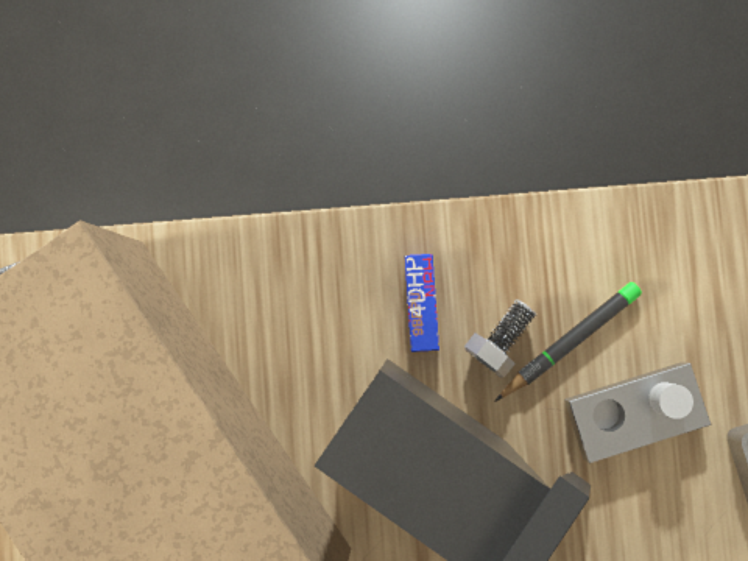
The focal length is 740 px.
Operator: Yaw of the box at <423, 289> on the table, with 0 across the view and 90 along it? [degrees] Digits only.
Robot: 86
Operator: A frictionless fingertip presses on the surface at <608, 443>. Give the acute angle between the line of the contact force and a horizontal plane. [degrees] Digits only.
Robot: 90
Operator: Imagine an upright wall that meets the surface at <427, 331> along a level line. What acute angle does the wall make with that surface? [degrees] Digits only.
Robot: 89
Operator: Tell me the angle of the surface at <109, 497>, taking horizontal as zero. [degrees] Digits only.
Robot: 0
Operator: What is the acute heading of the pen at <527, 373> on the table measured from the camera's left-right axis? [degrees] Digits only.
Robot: 38
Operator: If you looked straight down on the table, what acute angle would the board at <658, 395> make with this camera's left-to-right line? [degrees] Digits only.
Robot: 17
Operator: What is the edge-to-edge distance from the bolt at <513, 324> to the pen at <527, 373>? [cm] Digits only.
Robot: 0.8
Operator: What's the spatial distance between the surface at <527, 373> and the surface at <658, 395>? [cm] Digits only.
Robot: 7.2
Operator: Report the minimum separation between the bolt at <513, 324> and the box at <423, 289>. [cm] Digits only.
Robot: 1.4
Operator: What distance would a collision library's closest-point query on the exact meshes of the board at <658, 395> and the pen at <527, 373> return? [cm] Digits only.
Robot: 2.0
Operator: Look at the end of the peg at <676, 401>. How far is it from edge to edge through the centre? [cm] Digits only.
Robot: 1.8
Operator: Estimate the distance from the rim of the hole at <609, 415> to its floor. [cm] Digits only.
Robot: 1.2
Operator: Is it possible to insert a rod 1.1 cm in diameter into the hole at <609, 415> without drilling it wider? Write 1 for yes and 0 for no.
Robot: 1
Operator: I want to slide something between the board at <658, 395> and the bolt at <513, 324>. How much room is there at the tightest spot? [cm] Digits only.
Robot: 3.7
